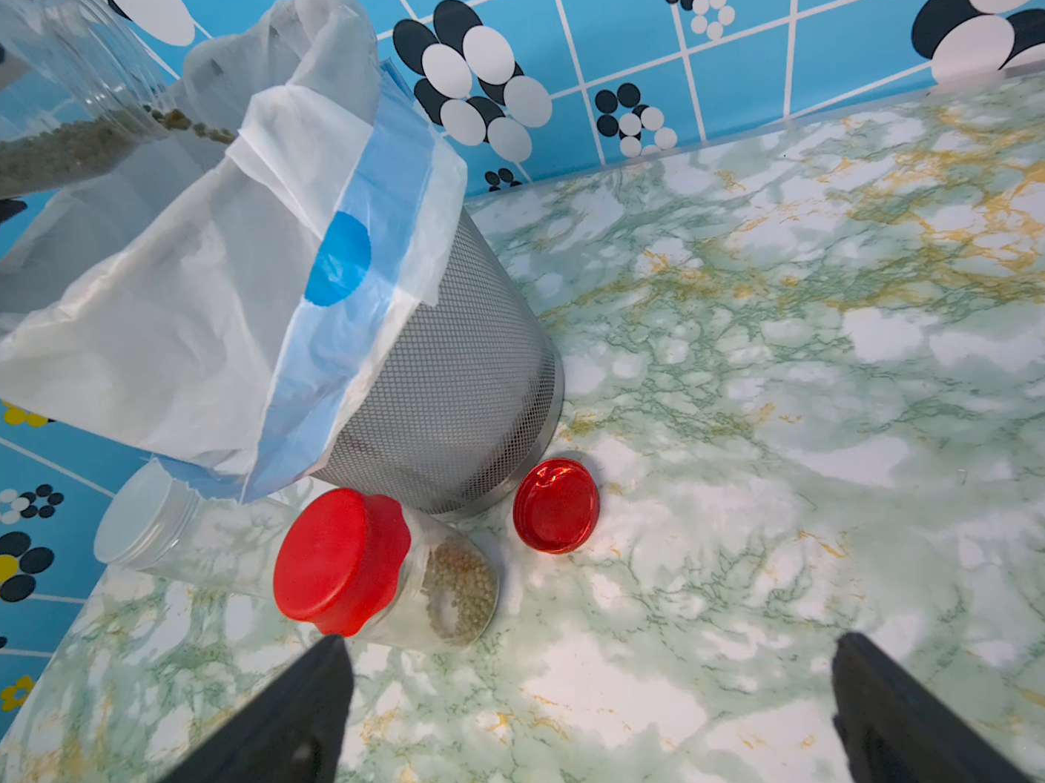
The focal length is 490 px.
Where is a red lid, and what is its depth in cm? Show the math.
Pixel: (345, 544)
Edges: (282, 543), (398, 578)
Apparent size = √((398 - 282)² + (578 - 543)²) = 121 px
True size ≈ 7.0 cm
Distance from the camera = focal length · true size / apparent size = 490 · 7.0 / 121 = 28.3 cm
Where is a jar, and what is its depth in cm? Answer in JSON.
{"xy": [380, 575], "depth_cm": 26.2}
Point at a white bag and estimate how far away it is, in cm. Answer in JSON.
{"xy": [177, 316], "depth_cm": 18.9}
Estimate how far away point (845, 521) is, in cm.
28.8
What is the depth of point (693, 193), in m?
0.475
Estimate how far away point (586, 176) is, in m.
0.559
